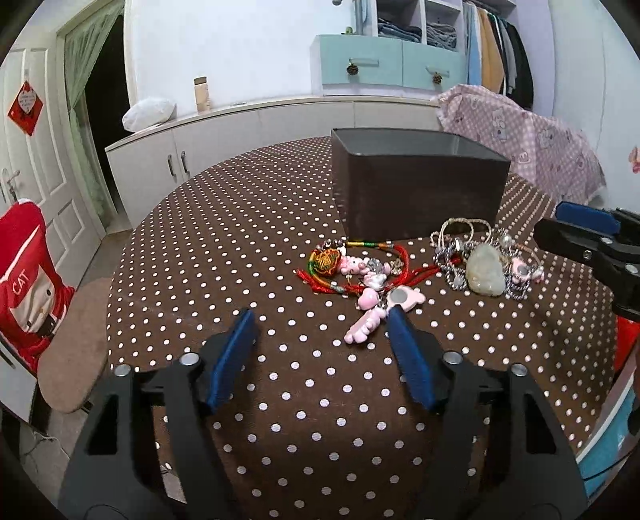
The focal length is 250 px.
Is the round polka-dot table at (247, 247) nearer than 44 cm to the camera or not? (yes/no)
yes
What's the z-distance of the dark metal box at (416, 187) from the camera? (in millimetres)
approximately 158 mm
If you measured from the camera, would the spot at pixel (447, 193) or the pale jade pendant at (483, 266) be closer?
the pale jade pendant at (483, 266)
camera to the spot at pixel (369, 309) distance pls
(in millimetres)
approximately 125 mm
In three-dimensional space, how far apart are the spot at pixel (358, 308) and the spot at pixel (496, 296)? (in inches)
approximately 3.7 in
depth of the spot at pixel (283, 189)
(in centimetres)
approximately 26.7 cm
